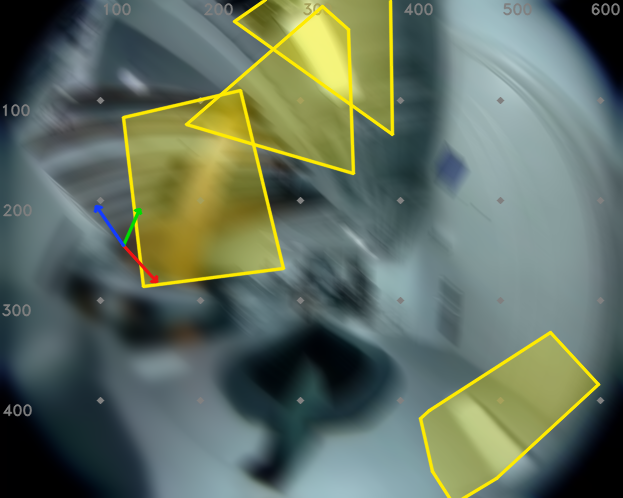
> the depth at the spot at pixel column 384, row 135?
I'd say 103.0 centimetres.
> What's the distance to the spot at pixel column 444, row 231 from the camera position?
I'd estimate 77.7 centimetres.
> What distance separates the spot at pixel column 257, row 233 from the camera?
I'd estimate 255.6 centimetres.
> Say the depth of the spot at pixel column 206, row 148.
Approximately 53.1 centimetres.
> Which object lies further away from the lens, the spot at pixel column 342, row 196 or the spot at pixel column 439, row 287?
The spot at pixel column 342, row 196, I'd say.
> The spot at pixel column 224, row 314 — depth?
I'd say 84.6 centimetres.
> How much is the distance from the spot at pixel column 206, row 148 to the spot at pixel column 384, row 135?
I'd say 132.4 centimetres.
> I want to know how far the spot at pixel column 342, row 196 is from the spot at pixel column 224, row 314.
Estimated: 196.6 centimetres.
